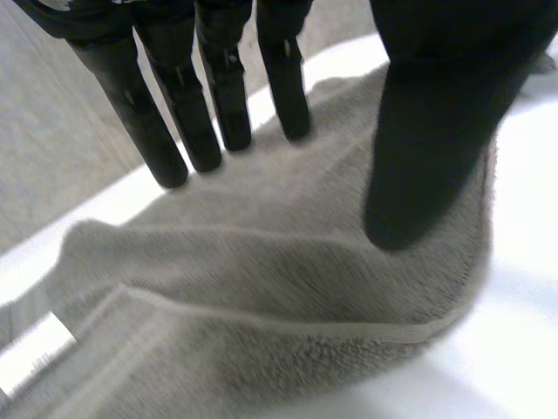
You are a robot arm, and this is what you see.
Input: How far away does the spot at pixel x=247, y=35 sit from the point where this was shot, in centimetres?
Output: 84.0 cm
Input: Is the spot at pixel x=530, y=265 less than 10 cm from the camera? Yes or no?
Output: no
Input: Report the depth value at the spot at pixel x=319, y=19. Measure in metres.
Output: 0.961 m
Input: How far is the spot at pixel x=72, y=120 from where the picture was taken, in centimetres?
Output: 66.0 cm
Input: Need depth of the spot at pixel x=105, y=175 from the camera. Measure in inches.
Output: 27.9 in
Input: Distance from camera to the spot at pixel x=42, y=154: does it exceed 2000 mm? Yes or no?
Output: no
